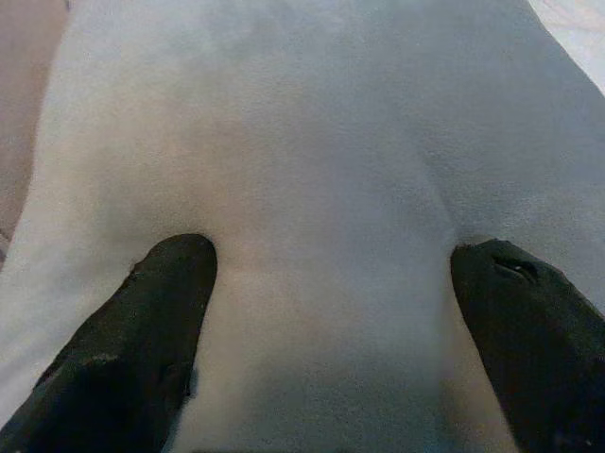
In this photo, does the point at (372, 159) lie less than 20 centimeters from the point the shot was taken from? Yes.
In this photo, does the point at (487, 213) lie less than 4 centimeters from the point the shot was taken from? No.
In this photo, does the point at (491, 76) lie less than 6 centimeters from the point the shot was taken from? No.
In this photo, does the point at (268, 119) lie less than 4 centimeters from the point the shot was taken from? No.
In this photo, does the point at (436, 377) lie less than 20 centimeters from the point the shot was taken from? Yes.
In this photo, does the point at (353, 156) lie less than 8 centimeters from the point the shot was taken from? No.
